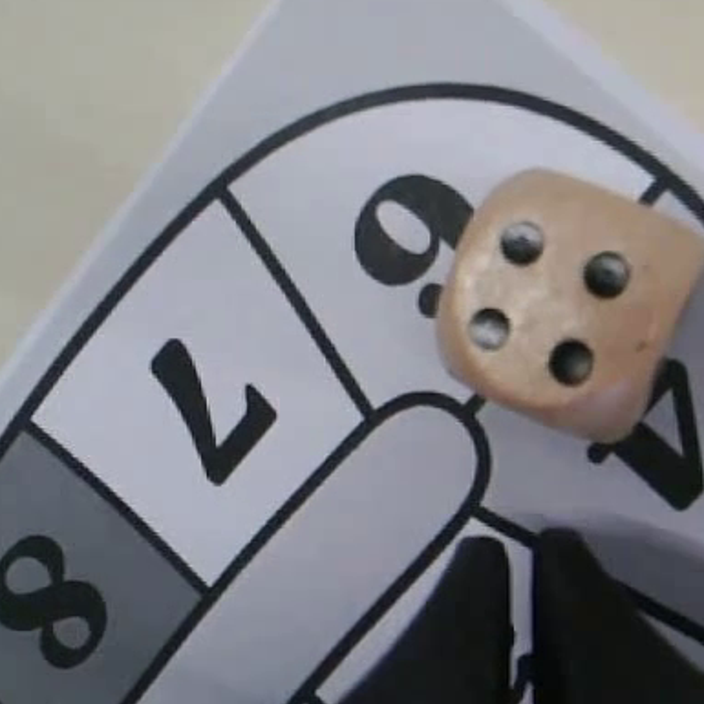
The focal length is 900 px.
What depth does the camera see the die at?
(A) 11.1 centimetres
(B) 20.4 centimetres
(A) 11.1 centimetres
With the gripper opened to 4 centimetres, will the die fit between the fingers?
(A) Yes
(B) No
(A) Yes
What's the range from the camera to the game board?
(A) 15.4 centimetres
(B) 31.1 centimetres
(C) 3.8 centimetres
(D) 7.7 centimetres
(A) 15.4 centimetres
